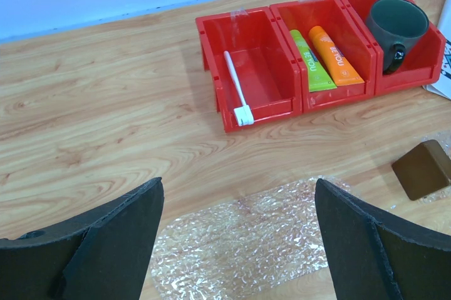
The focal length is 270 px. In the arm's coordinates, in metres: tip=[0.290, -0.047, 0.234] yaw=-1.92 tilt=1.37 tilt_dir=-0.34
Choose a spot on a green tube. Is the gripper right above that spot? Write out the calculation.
Green tube: at (319, 80)
Going straight down, the gripper lands at: (240, 246)
Offset right in the picture ≈ 0.119 m
Offset up in the picture ≈ 0.235 m
Picture right, in the arm's axes = (cos(yaw), sin(yaw)) = (cos(-1.92), sin(-1.92)) = (-0.342, -0.940)
Picture up, in the arm's axes = (-sin(yaw), cos(yaw)) = (0.940, -0.342)
Move = offset right × picture right + offset up × picture up = 0.119 × (-0.342, -0.940) + 0.235 × (0.940, -0.342) = (0.180, -0.192) m
Target = tip + move = (0.290, -0.047) + (0.180, -0.192) = (0.470, -0.239) m
Length of the move = √(0.180² + (-0.192)²) = 0.263 m
Lined up (within 0.02 m)? 0.263 ≥ 0.02, so no
